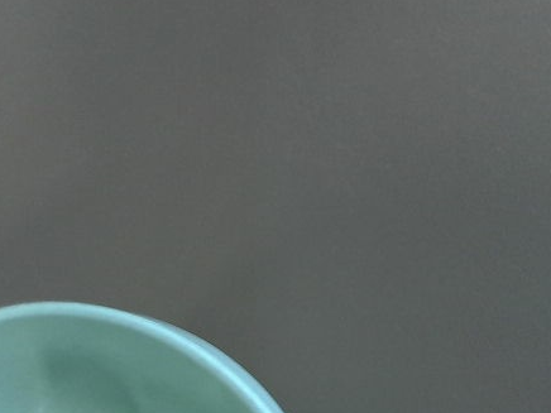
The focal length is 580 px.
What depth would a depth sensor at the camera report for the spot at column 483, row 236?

7.5 inches.

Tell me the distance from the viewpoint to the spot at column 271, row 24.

8.5 inches.

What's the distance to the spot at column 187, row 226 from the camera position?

8.5 inches.

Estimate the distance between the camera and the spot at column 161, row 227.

8.5 inches.

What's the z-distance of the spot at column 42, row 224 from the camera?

9.0 inches.

